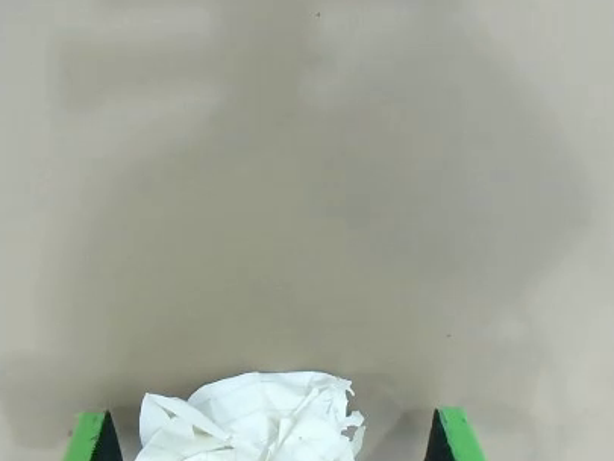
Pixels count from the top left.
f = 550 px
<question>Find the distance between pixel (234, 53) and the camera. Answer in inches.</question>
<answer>Depth: 4.4 in.</answer>
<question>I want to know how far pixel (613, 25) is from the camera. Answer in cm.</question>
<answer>11.5 cm.</answer>
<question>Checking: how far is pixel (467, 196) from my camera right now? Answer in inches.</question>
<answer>Roughly 5.0 in.</answer>
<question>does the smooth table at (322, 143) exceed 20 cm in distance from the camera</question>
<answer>no</answer>
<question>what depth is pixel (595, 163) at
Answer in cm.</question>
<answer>It's roughly 12.6 cm from the lens.</answer>
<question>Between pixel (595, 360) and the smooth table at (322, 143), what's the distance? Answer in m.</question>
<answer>Close to 0.103 m.</answer>
